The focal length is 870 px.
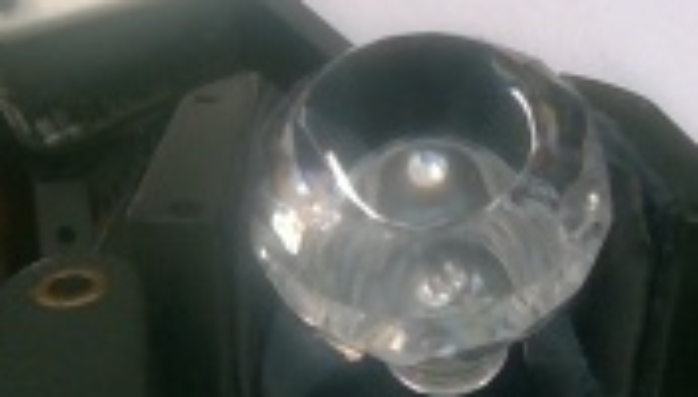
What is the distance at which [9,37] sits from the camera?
112 millimetres

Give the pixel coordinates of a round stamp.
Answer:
(426, 192)

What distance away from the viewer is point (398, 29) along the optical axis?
0.366 meters

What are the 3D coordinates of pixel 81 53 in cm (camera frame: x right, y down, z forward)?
(-4.9, -2.6, 15.4)

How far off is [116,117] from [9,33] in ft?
0.159

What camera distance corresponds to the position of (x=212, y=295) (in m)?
0.073

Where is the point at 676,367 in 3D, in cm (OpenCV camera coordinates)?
(2.9, 1.5, 7.7)

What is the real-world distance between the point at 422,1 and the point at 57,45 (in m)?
0.250

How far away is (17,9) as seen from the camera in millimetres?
111

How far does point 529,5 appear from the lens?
377mm

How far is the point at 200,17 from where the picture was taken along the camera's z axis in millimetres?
167

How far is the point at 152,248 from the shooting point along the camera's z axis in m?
0.073

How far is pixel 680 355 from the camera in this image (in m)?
0.077
